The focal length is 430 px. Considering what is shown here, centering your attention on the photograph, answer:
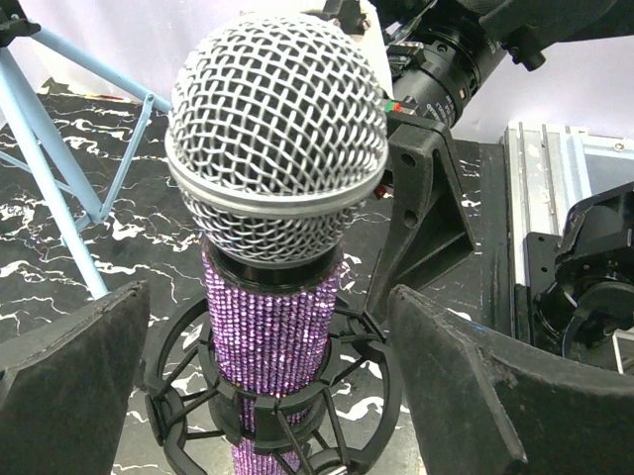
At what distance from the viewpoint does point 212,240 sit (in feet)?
0.335

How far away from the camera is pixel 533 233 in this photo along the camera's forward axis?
0.502m

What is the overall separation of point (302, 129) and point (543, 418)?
0.205 ft

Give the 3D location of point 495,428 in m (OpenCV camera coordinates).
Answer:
(0.033, 0.035, 0.081)

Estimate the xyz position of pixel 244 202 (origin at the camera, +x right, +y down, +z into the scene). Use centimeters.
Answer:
(-1.4, -0.7, 8.2)

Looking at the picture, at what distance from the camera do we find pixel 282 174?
0.273 feet

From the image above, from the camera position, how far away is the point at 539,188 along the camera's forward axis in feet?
1.809

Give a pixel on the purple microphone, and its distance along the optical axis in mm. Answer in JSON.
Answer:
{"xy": [277, 148], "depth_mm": 82}

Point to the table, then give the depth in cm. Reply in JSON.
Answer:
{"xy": [10, 246], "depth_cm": 48.6}

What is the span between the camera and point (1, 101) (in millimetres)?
290

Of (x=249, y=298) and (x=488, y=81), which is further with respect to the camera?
(x=488, y=81)

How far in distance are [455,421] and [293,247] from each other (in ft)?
0.174

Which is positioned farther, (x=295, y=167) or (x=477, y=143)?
(x=477, y=143)

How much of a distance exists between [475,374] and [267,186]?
0.056m

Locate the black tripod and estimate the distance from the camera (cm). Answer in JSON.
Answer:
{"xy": [171, 408], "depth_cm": 14.9}

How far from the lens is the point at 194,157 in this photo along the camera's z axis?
0.085 m

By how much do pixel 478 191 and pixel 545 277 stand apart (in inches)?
5.29

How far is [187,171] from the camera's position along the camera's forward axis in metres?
0.086

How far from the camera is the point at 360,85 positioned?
89 millimetres

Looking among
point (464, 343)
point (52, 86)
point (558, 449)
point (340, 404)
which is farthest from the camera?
point (52, 86)
